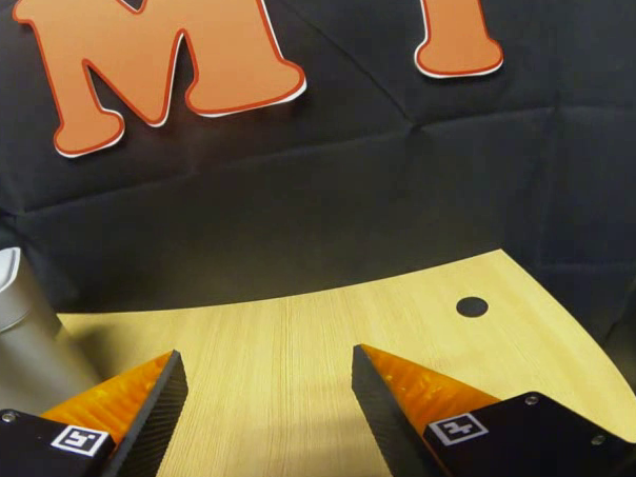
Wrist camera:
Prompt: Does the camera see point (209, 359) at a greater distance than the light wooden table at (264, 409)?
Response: Yep

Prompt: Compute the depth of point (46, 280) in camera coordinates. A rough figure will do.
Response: Approx. 56 cm

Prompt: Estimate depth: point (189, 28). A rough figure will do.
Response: Approx. 36 cm

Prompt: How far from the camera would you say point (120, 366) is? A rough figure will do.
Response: Approx. 52 cm

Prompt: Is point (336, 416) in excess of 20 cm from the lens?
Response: Yep

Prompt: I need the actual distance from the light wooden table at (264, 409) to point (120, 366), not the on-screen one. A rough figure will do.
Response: Approx. 29 cm

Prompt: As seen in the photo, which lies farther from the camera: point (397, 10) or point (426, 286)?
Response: Point (426, 286)

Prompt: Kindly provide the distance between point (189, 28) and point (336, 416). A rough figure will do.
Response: Approx. 62 cm

